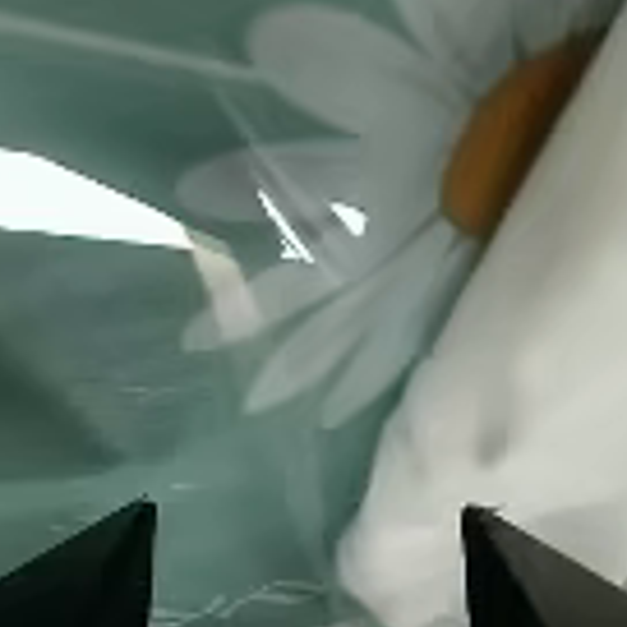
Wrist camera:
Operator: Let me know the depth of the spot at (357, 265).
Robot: 174 millimeters
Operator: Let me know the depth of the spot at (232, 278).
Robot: 163 millimeters
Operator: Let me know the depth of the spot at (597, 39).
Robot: 167 millimeters
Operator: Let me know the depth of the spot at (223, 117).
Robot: 140 millimeters
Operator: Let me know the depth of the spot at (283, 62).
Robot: 139 millimeters
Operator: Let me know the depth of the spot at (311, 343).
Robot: 182 millimeters
